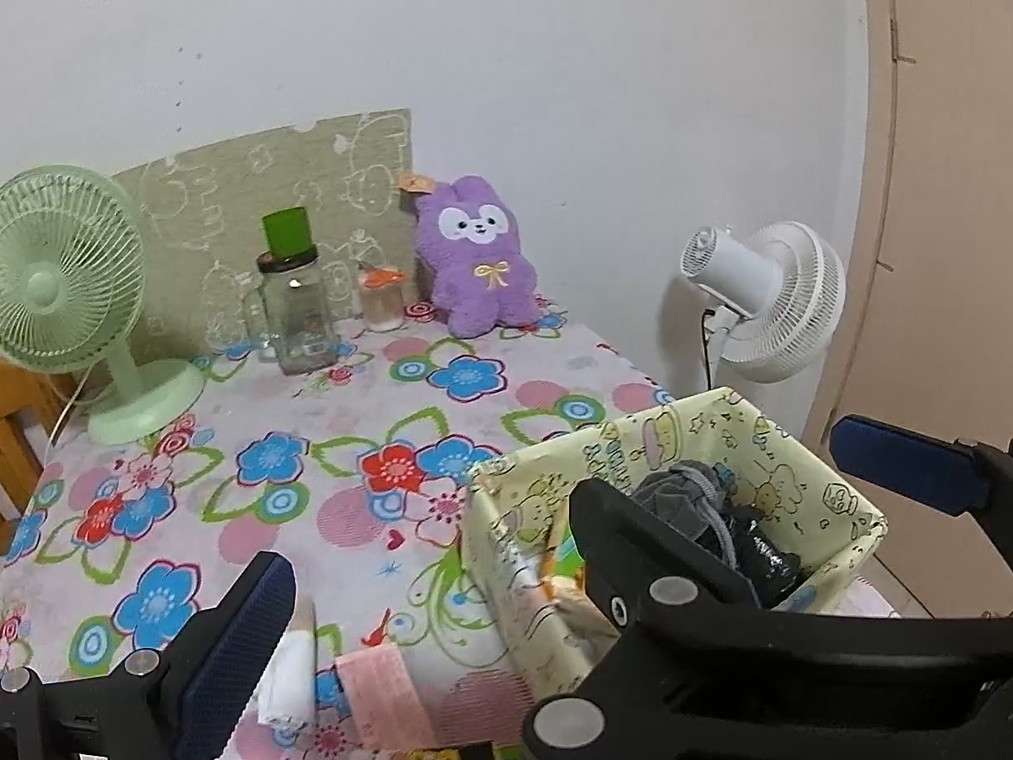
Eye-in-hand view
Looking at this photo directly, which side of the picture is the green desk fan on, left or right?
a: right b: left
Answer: b
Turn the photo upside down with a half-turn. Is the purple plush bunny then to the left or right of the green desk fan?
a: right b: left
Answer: b
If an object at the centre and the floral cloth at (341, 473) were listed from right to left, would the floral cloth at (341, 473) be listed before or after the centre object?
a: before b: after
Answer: b
